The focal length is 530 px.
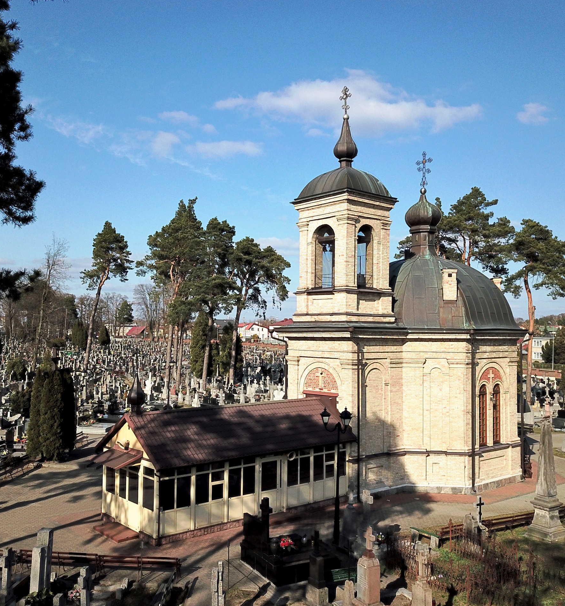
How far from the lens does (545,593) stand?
427 inches

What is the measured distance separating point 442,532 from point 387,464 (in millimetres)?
4419

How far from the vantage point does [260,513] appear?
13.9 m

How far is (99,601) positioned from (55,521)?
5603 mm

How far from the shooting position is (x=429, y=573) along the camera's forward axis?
9.95 m

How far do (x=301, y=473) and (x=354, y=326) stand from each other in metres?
4.94

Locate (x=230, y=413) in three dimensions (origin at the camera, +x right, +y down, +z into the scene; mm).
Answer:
(-1511, 3247, 15351)

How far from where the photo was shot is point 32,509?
616 inches

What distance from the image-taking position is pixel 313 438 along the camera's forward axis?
15.8 meters

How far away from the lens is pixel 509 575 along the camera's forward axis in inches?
434

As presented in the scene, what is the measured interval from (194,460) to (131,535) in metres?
2.47

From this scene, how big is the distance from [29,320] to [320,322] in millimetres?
54404

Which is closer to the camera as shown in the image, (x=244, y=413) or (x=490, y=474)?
(x=244, y=413)

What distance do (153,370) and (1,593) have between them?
39063mm

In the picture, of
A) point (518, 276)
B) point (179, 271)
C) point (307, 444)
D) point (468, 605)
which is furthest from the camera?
point (179, 271)

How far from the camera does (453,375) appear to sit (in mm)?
18273

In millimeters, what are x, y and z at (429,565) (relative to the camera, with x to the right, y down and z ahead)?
(2903, 5172, 10313)

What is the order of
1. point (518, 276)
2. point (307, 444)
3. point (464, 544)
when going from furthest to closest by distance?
point (518, 276) > point (307, 444) > point (464, 544)

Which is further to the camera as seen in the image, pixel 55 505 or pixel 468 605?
pixel 55 505

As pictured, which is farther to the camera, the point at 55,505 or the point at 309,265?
the point at 309,265

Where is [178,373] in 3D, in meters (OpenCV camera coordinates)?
(-7.84, 5.32, 39.70)

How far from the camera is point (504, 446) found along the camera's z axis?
63.6ft

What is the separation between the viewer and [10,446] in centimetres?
2274
